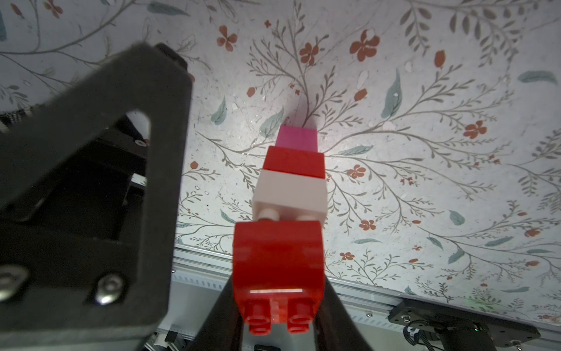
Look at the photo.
From this vantage point, how far off is the table at (x=424, y=182), in centimeters?
=> about 18.1 cm
From this vantage point, how far off is the red brick at (x=278, y=258), in centimeters?
=> about 7.0 cm
From this vantage point, how far off is the spot at pixel (x=381, y=62), in centimeters?
=> about 13.3 cm
From this vantage point, how far off is the spot at pixel (x=499, y=319), in centimeters?
=> about 29.6 cm
From this vantage point, how far off is the spot at pixel (x=390, y=89), in centimeters?
=> about 14.1 cm
From this vantage point, how far off is the spot at pixel (x=449, y=230), in centimeters?
=> about 21.1 cm
Which of the spot at pixel (x=201, y=235) and the spot at pixel (x=396, y=330) is at the front, depth-wise?
=> the spot at pixel (x=201, y=235)
